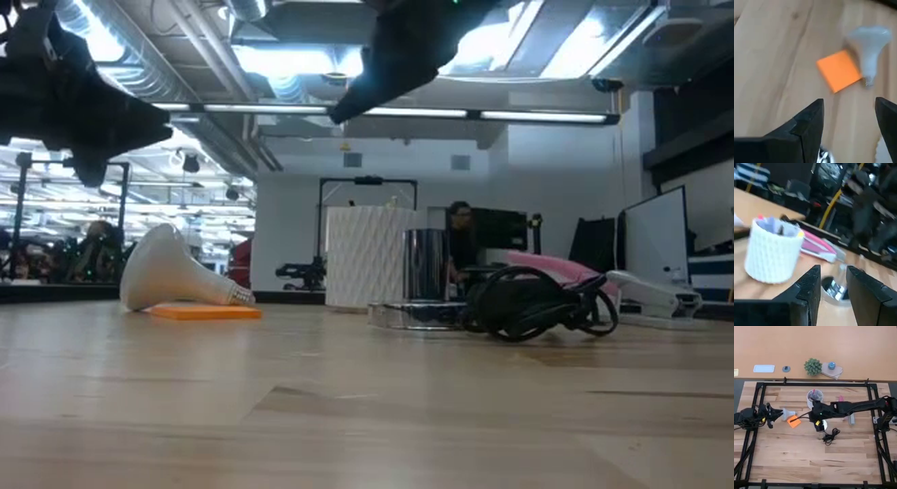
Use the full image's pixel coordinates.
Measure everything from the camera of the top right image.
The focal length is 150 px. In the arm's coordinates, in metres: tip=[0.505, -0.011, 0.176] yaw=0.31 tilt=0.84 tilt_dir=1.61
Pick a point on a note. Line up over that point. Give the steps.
Note: at (839, 70)
Where the gripper would land: (814, 132)
Gap right in the image ~ 0.043 m
Gap up in the image ~ 0.124 m
Image right, in the arm's axes = (cos(yaw), sin(yaw)) = (cos(0.31), sin(0.31)) = (0.952, 0.305)
Image up, in the arm's axes = (-sin(yaw), cos(yaw)) = (-0.305, 0.952)
Move = gap right * image right + gap up * image up = 0.043 * (0.952, 0.305) + 0.124 * (-0.305, 0.952) = (0.003, 0.131) m
New position = tip + move = (0.505, -0.011) + (0.003, 0.131) = (0.508, 0.120) m
Distance to move = sqrt(0.003**2 + 0.131**2) = 0.131 m
Lined up before moving (within 0.02 m)? 0.131 >= 0.02, so no
